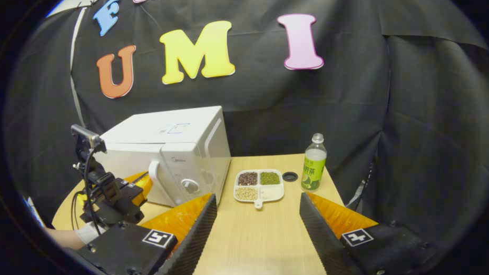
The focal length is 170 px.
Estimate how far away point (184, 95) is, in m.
0.719
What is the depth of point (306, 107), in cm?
71.8
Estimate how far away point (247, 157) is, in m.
0.725
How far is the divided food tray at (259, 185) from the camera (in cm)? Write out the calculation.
Real size ≈ 16.4 cm
Edges: (233, 188), (284, 188)
Size in pixels = 284 - 233 = 51 px
Distance from the camera = focal length * real size / size in pixels = 170 * 16.4 / 51 = 54.7 cm
